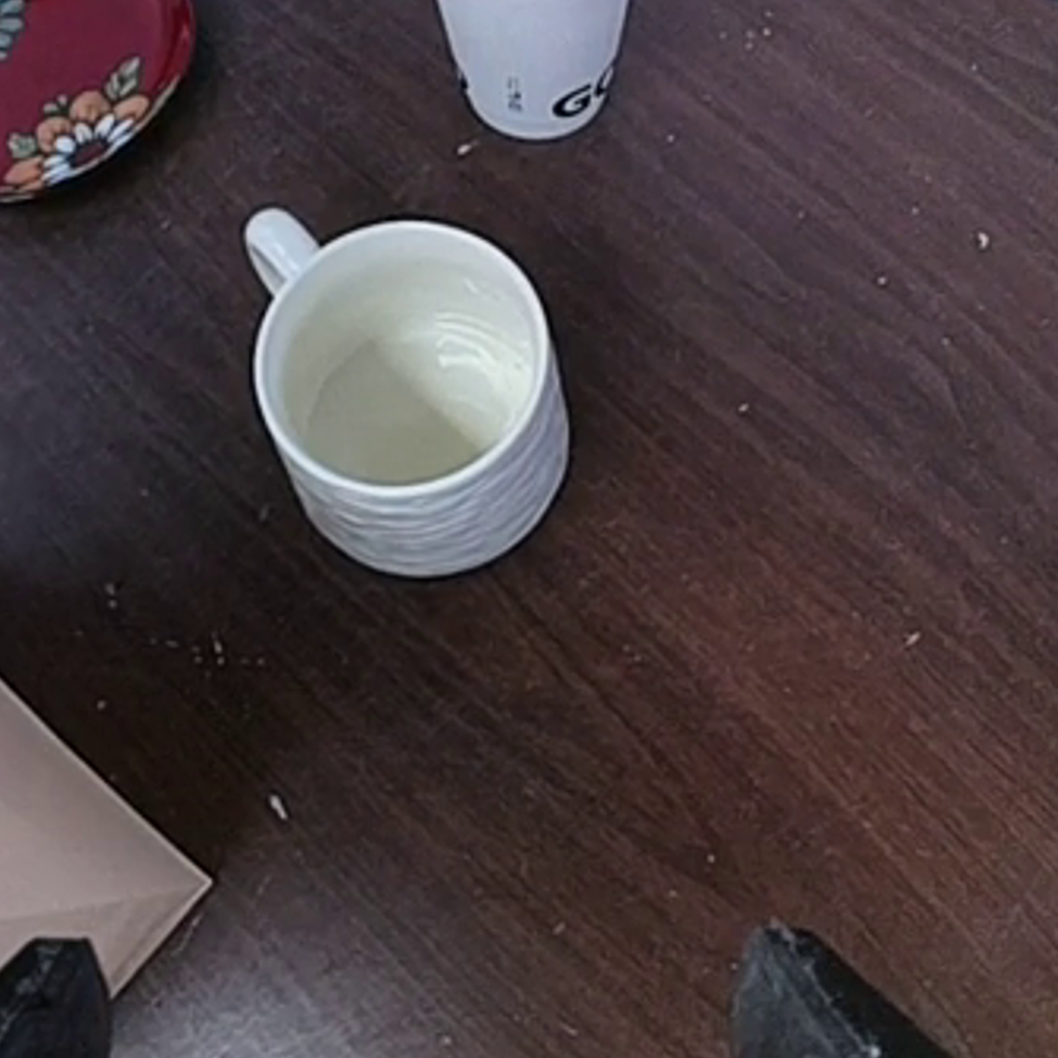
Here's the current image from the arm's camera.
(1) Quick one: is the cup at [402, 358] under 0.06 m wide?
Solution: Nope.
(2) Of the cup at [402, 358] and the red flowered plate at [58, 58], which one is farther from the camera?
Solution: The red flowered plate.
